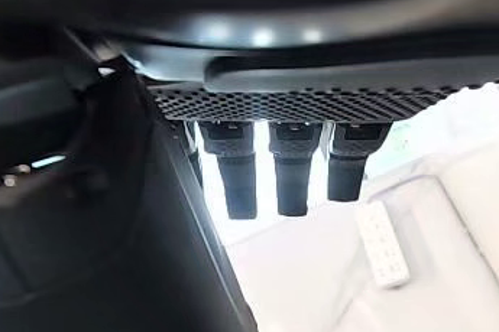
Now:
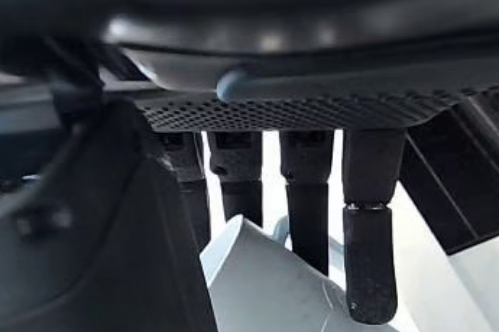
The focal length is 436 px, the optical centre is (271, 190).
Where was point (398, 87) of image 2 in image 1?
on the gripper
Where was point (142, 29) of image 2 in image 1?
moved
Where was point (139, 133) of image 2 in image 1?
on the gripper
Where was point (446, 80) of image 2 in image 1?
on the gripper
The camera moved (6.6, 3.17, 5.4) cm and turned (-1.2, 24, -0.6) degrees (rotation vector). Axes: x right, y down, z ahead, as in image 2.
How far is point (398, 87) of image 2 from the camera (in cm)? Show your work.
In image 1: it moves with the camera, so can't triangulate
Estimated depth ~ 6.3 cm
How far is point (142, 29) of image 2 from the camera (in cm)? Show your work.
In image 1: it moved, so can't triangulate
Estimated depth ~ 5.0 cm
